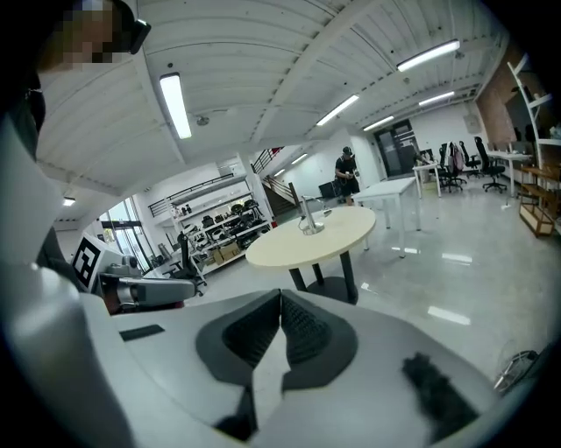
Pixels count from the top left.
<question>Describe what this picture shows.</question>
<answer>A wide-angle view past a gripper's dark jaws shows a bright workshop or office with a round table, white desks, black chairs, stocked shelves and a person standing in the background.</answer>
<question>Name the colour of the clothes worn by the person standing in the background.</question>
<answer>Black</answer>
<question>Now find how far pixel (x=237, y=283) is from the table seen at (x=311, y=238). In m, please.</question>
<answer>They're about 1.83 m apart.</answer>
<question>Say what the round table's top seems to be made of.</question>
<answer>Pale wood or laminate</answer>
